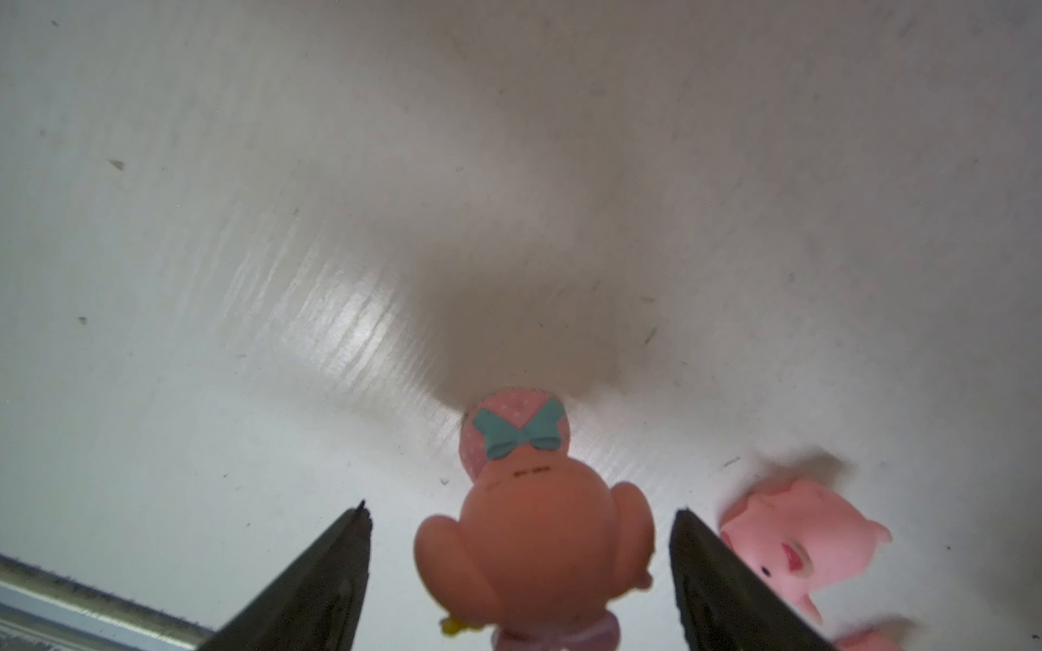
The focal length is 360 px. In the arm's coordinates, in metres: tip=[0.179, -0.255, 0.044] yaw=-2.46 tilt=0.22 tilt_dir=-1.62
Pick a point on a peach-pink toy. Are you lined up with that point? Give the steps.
Peach-pink toy: pixel (535, 541)
Spot straight below the gripper: (519, 529)
Error right in the picture ~ 0.001 m
Error up in the picture ~ 0.012 m, after correcting for the viewing angle (in raw pixels, the point is below the landing spot)
Picture right, in the arm's axes = (cos(yaw), sin(yaw)) = (cos(-2.46), sin(-2.46)) = (-0.777, -0.630)
Picture up, in the arm's axes = (-sin(yaw), cos(yaw)) = (0.630, -0.777)
Move = error right * picture right + error up * picture up = 0.001 * (-0.777, -0.630) + 0.012 * (0.630, -0.777) = (0.007, -0.010) m
Target = tip + move = (0.179, -0.255) + (0.007, -0.010) = (0.186, -0.265) m
Length of the move = sqrt(0.007**2 + (-0.010)**2) = 0.012 m
Lined up (within 0.02 m)? 0.012 < 0.02, so yes
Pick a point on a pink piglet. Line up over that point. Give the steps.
Pink piglet: pixel (801, 541)
Spot straight below the gripper: (519, 529)
Error right in the picture ~ 0.097 m
Error up in the picture ~ -0.027 m
Picture right, in the arm's axes = (cos(yaw), sin(yaw)) = (cos(-2.46), sin(-2.46)) = (-0.777, -0.630)
Picture up, in the arm's axes = (-sin(yaw), cos(yaw)) = (0.630, -0.777)
Move = error right * picture right + error up * picture up = 0.097 * (-0.777, -0.630) + (-0.027) * (0.630, -0.777) = (-0.092, -0.040) m
Target = tip + move = (0.179, -0.255) + (-0.092, -0.040) = (0.087, -0.295) m
Length of the move = sqrt((-0.092)**2 + (-0.040)**2) = 0.100 m
Lined up before moving (within 0.02 m)? 0.100 >= 0.02, so no
